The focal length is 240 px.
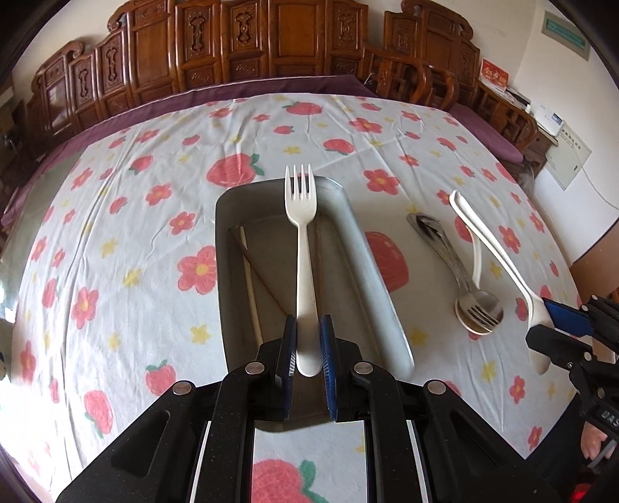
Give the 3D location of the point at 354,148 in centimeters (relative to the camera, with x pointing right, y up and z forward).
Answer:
(7.5, 19.0, 35.6)

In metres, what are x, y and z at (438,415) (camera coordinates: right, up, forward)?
(0.038, -0.044, 0.051)

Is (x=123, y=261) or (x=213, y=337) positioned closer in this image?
(x=213, y=337)

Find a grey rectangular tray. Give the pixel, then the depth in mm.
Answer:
(360, 248), 202 mm

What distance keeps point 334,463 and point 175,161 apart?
0.444 m

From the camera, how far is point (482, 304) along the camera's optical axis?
0.680 ft

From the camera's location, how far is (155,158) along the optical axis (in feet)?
1.063

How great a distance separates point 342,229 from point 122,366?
27.0 centimetres

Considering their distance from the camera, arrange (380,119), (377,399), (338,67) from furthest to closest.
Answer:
(338,67)
(380,119)
(377,399)

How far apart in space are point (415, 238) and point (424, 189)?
10.6 cm

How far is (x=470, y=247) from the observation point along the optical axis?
27.0cm

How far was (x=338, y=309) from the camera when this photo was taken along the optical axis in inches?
8.52

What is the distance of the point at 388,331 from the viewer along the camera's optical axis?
0.574 ft

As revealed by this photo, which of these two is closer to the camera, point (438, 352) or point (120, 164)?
point (438, 352)

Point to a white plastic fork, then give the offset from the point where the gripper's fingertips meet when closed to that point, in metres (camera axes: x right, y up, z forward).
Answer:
(304,240), offset (-0.003, 0.051, 0.035)

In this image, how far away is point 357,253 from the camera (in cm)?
21.1

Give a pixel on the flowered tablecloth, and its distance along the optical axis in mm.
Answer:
[135, 232], 245 mm

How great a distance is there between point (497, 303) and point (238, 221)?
0.994 feet

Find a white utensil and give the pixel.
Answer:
(478, 259)

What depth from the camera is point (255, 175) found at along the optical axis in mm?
303

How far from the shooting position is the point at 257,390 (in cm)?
7.3
